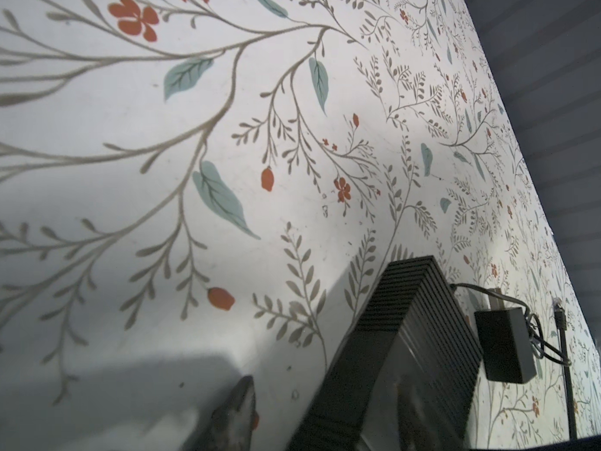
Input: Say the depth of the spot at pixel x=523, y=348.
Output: approx. 20.5 centimeters
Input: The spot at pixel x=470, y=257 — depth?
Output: approx. 24.4 centimeters
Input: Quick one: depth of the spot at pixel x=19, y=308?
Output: approx. 7.4 centimeters
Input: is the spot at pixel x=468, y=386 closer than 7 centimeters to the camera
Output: no
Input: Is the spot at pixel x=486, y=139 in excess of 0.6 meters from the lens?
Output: no
